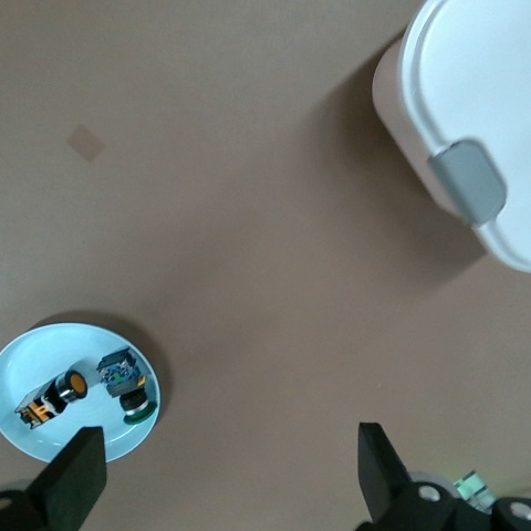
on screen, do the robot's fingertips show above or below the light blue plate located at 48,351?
In the image, the robot's fingertips are below the light blue plate located at 48,351.
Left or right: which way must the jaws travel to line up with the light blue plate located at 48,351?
Left, judging by the image.
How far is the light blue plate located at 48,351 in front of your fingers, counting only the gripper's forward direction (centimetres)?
30.5 cm.
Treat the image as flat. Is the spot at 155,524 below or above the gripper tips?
The spot at 155,524 appears below the gripper tips in the image.
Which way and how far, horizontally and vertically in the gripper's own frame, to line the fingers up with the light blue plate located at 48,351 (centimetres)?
You'd move 22.7 cm to the left and 5.5 cm down.
